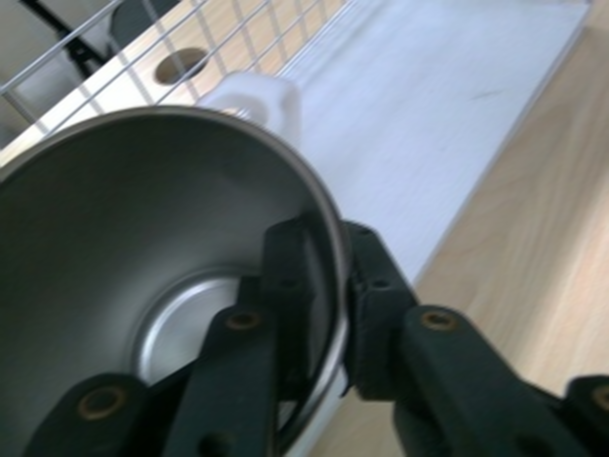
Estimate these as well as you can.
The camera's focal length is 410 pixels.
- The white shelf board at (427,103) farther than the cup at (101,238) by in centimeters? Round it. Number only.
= 9
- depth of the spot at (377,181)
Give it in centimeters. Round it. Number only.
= 21
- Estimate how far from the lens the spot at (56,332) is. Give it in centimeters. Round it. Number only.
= 13
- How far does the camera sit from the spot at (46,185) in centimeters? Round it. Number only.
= 12
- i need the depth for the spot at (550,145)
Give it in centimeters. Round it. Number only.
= 22
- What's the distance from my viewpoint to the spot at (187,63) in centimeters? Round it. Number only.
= 33
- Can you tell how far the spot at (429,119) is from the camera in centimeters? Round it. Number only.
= 23
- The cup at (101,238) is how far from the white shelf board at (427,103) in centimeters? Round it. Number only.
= 18
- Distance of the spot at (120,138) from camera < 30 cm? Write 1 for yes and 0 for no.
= 1
